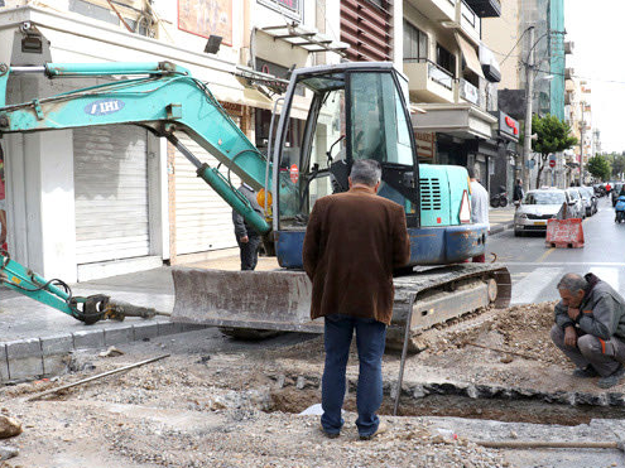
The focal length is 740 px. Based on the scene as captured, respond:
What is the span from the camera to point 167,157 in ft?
44.7

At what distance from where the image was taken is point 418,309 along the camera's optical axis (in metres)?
6.96

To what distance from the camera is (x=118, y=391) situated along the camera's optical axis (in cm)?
607

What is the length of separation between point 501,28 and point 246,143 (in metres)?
53.4

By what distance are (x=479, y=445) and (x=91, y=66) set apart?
450 centimetres

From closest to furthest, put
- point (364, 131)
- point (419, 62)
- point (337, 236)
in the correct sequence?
point (337, 236), point (364, 131), point (419, 62)

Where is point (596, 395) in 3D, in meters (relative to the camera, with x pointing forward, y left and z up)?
(5.69, -2.26, -1.29)

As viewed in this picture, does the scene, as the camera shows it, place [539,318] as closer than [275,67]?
Yes

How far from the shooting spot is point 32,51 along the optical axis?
992cm

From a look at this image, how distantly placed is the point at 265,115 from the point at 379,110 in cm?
1007

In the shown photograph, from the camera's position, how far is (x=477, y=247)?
27.6 ft

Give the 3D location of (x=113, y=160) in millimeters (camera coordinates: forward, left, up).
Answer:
(12729, 3354, 1235)

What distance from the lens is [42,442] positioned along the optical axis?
15.1 feet

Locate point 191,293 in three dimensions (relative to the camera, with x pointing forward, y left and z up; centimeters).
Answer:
(766, 124, -61)

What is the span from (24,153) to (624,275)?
9917mm

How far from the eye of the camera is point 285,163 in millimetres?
7458

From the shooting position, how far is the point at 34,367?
7.47m

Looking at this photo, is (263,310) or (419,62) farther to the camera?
(419,62)

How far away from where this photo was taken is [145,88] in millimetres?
6836

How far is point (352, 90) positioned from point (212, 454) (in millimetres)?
3853

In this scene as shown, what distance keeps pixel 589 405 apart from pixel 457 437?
1.84m

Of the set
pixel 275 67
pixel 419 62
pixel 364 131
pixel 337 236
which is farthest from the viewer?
pixel 419 62

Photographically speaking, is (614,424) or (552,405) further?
(552,405)
